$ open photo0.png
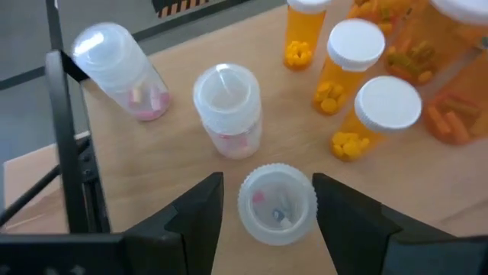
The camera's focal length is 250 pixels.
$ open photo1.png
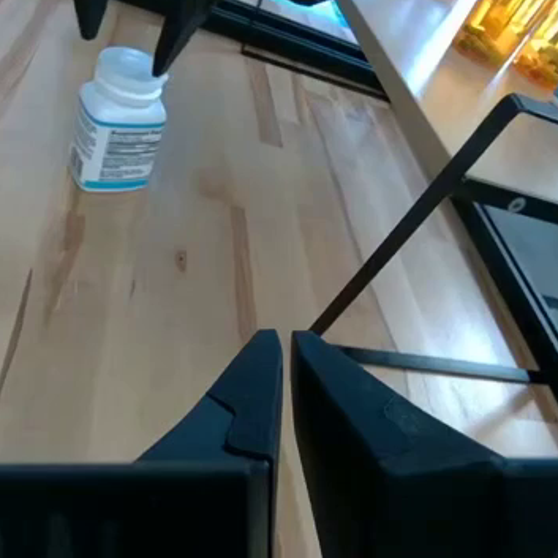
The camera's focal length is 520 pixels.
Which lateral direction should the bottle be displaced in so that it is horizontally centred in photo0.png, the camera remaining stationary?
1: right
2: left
2
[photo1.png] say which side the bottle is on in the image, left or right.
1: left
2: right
1
